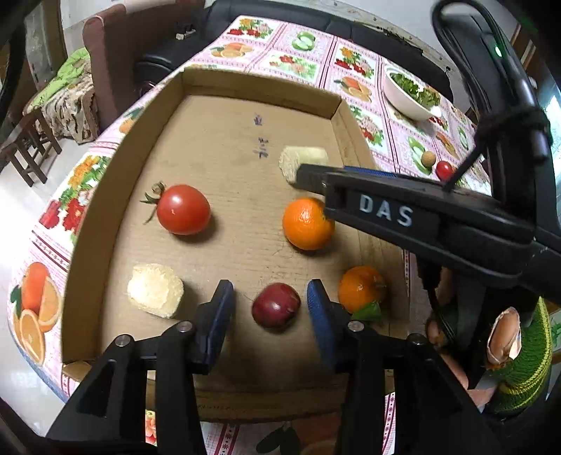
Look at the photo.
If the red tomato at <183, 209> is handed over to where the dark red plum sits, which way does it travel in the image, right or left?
Right.
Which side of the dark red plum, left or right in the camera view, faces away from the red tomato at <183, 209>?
Right.
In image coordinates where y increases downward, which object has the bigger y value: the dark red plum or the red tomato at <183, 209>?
The dark red plum.
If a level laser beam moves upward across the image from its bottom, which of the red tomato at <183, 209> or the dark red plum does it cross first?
The dark red plum.
